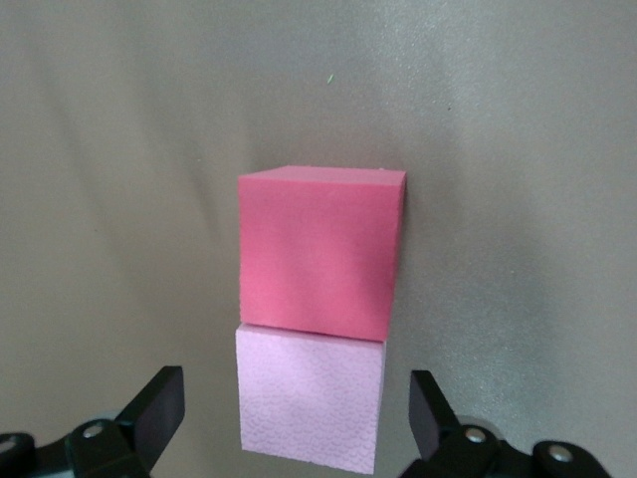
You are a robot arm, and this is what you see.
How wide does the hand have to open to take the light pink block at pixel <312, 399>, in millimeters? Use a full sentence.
The real width of the light pink block at pixel <312, 399> is roughly 59 mm.

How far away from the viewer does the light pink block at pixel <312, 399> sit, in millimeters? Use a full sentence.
Relative to the camera, the light pink block at pixel <312, 399> sits at a depth of 157 mm.

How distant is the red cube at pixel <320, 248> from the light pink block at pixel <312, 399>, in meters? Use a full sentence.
In the real scene, the light pink block at pixel <312, 399> and the red cube at pixel <320, 248> are separated by 0.064 m, point to point.

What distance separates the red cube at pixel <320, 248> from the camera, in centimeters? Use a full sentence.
The distance from the camera to the red cube at pixel <320, 248> is 14.2 cm.

